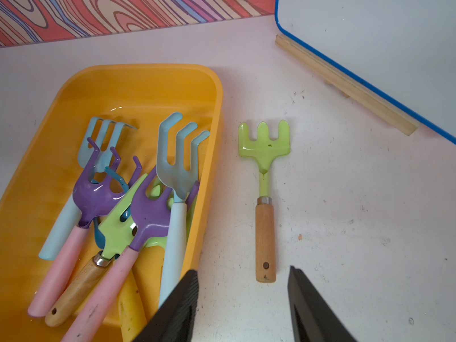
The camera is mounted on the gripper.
Depth aside, aligning with the storage box at column 147, row 67 needs a move of 0.141 m left and 0.089 m up.
From the lens, the storage box at column 147, row 67 is about 0.270 m away.
